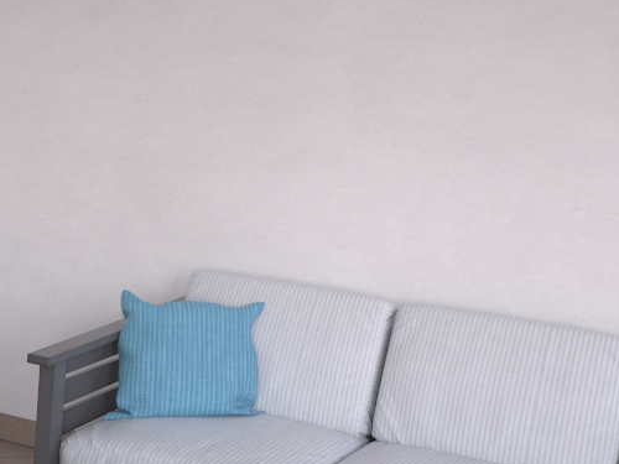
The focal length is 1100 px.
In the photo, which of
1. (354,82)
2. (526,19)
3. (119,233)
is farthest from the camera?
(119,233)

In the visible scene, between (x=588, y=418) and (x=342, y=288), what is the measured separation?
879mm

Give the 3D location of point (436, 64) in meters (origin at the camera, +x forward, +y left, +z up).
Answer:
(3.20, -0.37, 0.49)

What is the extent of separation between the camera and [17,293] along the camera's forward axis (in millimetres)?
3878

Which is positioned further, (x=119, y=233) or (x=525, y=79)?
(x=119, y=233)

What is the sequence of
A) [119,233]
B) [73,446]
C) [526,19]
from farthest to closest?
[119,233] > [526,19] > [73,446]

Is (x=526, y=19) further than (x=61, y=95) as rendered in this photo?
No

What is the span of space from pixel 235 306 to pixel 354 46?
86 centimetres

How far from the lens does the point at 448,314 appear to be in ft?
9.97

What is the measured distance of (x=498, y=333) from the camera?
9.74ft

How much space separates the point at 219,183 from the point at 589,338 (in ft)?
4.18

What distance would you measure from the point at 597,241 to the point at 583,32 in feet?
1.89

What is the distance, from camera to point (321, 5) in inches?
131

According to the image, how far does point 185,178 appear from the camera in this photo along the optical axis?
3569 mm

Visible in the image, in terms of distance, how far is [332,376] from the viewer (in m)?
3.08

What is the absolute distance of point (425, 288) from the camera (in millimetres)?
3261

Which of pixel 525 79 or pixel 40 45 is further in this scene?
pixel 40 45

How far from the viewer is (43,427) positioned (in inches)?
112

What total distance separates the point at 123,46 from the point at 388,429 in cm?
156

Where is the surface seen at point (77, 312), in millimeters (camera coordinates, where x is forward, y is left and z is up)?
(3779, 802, -278)

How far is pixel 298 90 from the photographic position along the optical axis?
3.38m

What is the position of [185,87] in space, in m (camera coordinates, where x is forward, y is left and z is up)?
(3.55, 0.40, 0.47)

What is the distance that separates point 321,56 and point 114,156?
81 centimetres
